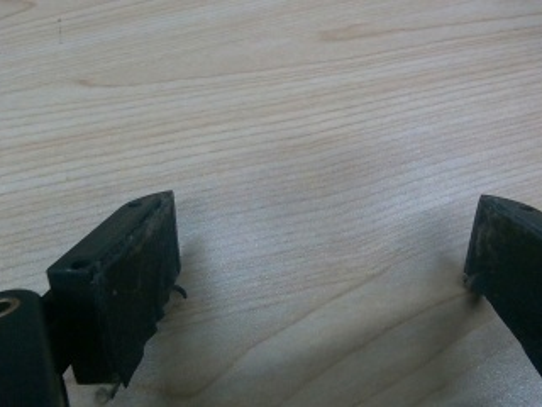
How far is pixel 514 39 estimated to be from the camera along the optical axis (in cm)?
13.9

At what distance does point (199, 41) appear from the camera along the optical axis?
0.142 m

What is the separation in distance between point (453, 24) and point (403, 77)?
0.038 metres

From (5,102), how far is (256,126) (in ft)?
0.287

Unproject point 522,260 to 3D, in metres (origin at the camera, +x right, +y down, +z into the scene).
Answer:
(0.050, 0.011, 0.070)

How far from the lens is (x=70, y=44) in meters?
0.143

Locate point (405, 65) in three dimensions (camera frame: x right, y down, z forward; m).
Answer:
(0.050, -0.051, 0.134)

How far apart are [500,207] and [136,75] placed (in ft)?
0.405

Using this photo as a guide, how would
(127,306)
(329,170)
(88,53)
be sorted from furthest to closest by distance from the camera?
(88,53)
(329,170)
(127,306)

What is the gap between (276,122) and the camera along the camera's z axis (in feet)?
0.405

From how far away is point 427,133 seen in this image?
0.119 m

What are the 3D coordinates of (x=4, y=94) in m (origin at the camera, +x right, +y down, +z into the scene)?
(-0.093, -0.038, 0.133)

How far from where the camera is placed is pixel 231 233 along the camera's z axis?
10.6cm

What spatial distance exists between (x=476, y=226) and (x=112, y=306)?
0.079 meters

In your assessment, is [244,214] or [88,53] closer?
[244,214]

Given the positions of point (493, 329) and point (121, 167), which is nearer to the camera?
point (493, 329)

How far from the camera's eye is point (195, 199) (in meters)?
0.111

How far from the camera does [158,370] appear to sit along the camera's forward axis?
91 millimetres

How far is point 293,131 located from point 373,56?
0.152 feet

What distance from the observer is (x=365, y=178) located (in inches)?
4.43

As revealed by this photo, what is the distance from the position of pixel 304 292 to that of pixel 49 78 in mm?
118

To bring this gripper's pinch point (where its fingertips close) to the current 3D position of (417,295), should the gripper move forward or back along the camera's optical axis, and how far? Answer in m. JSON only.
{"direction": "back", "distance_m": 0.017}

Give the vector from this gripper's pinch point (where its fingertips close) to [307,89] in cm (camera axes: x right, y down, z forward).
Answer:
(-0.2, -4.8, 1.7)

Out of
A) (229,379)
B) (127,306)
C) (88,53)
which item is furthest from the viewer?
(88,53)

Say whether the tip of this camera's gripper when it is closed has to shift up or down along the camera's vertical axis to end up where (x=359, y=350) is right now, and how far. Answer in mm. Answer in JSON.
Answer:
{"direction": "down", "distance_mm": 29}

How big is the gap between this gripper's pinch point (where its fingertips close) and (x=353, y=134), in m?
0.033

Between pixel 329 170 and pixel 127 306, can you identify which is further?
pixel 329 170
